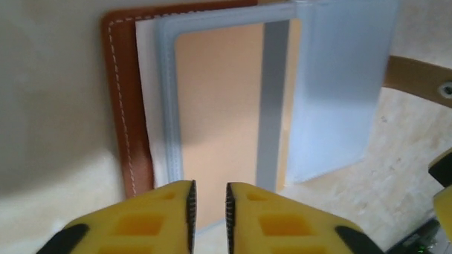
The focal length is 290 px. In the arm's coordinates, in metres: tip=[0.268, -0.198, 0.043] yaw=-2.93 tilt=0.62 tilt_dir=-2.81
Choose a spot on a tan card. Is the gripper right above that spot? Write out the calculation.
Tan card: pixel (218, 108)
Spot straight below the gripper: (180, 163)
Offset right in the picture ≈ 0.016 m
Offset up in the picture ≈ 0.018 m
Picture right, in the arm's axes = (cos(yaw), sin(yaw)) = (cos(-2.93), sin(-2.93)) = (-0.978, -0.210)
Picture up, in the arm's axes = (-sin(yaw), cos(yaw)) = (0.210, -0.978)
Move = offset right * picture right + offset up * picture up = 0.016 * (-0.978, -0.210) + 0.018 * (0.210, -0.978) = (-0.012, -0.021) m
Target = tip + move = (0.268, -0.198) + (-0.012, -0.021) = (0.256, -0.219) m
Length of the move = sqrt((-0.012)^2 + (-0.021)^2) = 0.024 m
Lined up (within 0.02 m)? 0.024 >= 0.02, so no
